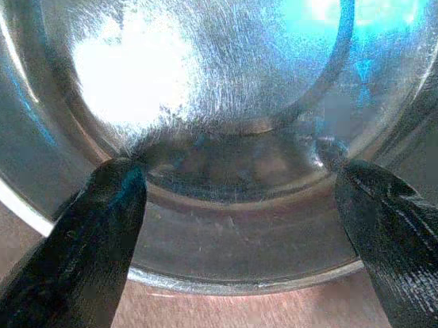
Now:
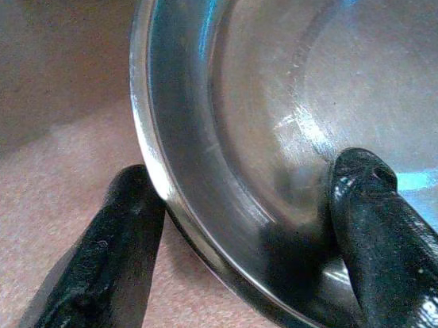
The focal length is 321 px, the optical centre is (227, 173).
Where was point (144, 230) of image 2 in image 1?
on the gripper
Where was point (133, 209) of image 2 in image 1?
on the gripper
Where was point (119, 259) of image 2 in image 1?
on the gripper
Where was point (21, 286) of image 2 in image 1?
out of view
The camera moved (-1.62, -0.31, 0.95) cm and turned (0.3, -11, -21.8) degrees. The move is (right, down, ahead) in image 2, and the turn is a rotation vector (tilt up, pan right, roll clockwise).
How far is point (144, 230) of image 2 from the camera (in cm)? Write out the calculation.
In image 1: it moves with the camera, so can't triangulate
Estimated depth ≈ 7.9 cm
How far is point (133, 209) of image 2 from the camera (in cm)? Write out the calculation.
In image 1: it moves with the camera, so can't triangulate
Estimated depth ≈ 7.6 cm
